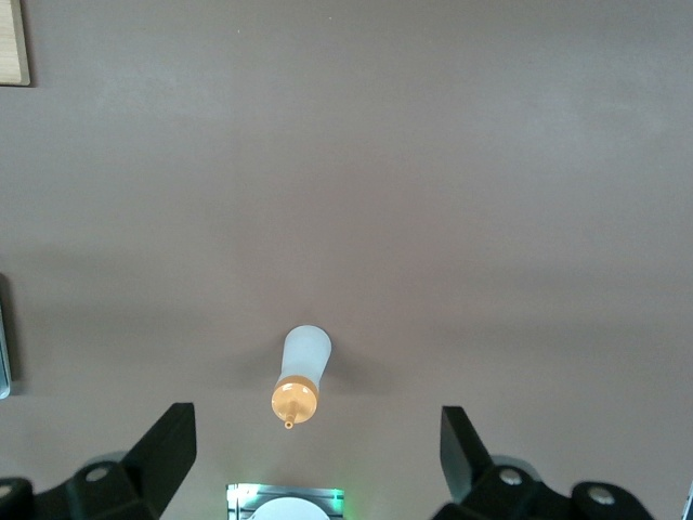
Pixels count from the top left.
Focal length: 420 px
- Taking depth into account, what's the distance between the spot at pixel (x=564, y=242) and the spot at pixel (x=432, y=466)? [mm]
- About 412 mm, straight-line.
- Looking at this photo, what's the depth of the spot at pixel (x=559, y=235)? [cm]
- The depth is 59.2 cm.
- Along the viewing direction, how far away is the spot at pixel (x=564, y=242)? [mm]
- Roughly 594 mm from the viewpoint.
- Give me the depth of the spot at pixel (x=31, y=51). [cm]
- 54.7 cm or so.
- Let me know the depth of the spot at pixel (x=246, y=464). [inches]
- It's 27.2 in away.
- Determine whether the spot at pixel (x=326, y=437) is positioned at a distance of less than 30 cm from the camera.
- no
